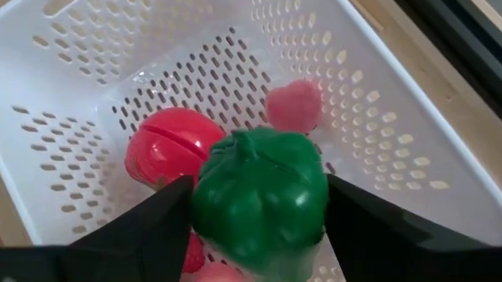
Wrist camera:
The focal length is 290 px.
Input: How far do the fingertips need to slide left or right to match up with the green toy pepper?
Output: 0.3 centimetres to the left
